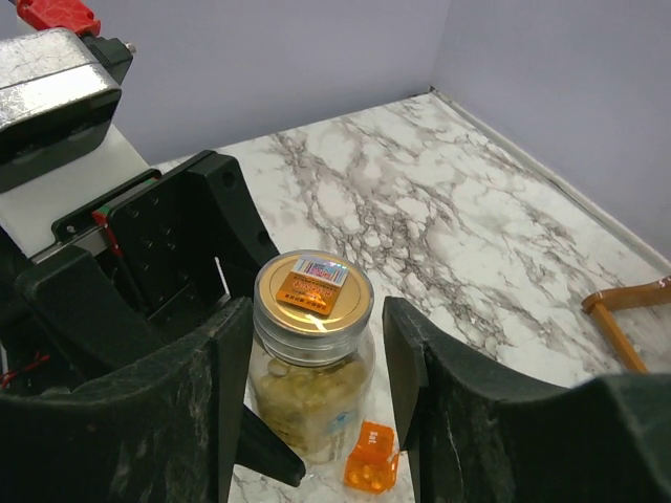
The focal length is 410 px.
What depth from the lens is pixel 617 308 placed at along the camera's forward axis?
0.529 metres

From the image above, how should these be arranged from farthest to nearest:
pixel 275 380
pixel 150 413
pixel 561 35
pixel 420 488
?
pixel 561 35
pixel 275 380
pixel 420 488
pixel 150 413

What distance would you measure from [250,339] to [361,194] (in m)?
0.520

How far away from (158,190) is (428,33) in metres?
0.798

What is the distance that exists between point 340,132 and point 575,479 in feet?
2.435

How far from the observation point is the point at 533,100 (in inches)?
27.99

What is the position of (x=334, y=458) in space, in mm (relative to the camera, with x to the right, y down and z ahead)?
(-1, 89, 178)

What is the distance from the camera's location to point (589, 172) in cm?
66.8

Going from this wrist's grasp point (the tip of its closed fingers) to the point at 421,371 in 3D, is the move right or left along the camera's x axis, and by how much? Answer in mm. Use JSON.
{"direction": "right", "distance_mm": 25}

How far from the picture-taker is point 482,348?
19.06 inches

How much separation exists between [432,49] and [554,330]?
615mm

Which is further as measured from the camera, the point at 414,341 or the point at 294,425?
the point at 294,425

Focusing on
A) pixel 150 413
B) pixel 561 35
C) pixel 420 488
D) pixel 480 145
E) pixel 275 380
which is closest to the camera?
pixel 150 413

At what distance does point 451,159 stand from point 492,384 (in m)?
0.693

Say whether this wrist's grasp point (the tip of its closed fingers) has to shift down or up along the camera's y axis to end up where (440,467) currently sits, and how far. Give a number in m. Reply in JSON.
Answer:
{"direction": "down", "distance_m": 0.021}

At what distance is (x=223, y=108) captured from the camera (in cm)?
69.1

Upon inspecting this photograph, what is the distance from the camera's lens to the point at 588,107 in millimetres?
633

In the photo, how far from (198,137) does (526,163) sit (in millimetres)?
576

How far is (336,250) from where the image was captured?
1.848 feet

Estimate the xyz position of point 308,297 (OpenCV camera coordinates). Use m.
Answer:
(-0.009, 0.014, 0.131)

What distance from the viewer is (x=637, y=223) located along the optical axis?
0.631 m

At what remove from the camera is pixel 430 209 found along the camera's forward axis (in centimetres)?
63.1

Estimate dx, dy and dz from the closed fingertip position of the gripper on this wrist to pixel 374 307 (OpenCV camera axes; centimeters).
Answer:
(5.3, 4.8, 36.1)

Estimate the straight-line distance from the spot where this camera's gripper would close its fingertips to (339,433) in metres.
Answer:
0.056

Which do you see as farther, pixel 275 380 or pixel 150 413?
pixel 275 380

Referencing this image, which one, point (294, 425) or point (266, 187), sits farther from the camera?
point (266, 187)

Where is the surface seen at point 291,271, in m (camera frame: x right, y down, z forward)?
(-0.015, 0.006, 0.138)
